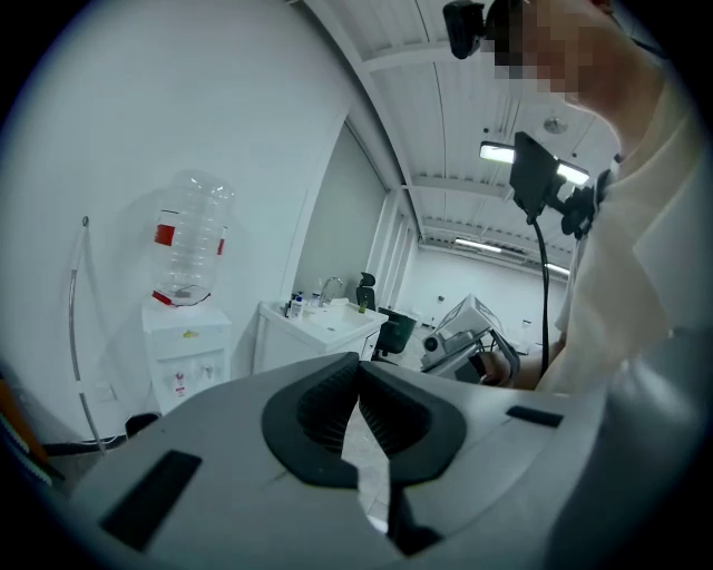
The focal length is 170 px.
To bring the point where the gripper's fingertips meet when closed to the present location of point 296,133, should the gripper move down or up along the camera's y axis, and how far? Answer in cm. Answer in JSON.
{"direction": "up", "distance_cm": 95.5}

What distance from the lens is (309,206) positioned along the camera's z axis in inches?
42.33

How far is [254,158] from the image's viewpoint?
657 mm

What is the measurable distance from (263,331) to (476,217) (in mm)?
4142

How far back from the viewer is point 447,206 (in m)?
3.09

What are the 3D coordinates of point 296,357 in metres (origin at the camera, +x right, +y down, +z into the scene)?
(-0.307, 0.392, 0.791)

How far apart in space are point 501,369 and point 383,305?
11.577 ft

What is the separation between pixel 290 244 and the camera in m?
1.02

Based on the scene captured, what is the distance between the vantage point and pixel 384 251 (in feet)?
8.66

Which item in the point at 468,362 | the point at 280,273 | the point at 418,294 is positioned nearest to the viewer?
the point at 468,362

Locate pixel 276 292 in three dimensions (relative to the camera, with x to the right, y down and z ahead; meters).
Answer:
(-0.514, 0.071, 1.019)

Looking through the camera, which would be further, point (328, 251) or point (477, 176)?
point (477, 176)

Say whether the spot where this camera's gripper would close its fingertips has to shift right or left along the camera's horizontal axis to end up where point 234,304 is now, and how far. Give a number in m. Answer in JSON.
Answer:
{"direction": "left", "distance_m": 0.657}

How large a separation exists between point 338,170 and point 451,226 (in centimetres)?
334.9

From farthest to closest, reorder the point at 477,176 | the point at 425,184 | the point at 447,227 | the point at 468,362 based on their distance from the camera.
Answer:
the point at 447,227 > the point at 425,184 > the point at 477,176 > the point at 468,362

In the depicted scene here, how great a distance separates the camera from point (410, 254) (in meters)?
4.11

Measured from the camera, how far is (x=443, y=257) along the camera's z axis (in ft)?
14.26

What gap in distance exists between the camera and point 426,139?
1.63m

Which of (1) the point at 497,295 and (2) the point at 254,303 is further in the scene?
(1) the point at 497,295

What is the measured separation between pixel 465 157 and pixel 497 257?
3.29 metres

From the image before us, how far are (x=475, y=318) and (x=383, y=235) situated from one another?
2559 mm

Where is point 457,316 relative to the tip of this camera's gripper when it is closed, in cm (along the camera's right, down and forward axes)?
(11.5, -1.0, 7.8)

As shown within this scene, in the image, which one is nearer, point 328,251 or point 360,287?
point 328,251

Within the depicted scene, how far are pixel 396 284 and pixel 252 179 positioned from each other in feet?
12.24

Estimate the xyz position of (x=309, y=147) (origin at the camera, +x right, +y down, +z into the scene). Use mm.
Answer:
(-315, -880, 915)

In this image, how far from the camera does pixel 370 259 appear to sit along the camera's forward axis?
262.6 centimetres

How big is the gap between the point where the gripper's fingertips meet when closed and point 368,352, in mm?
1438
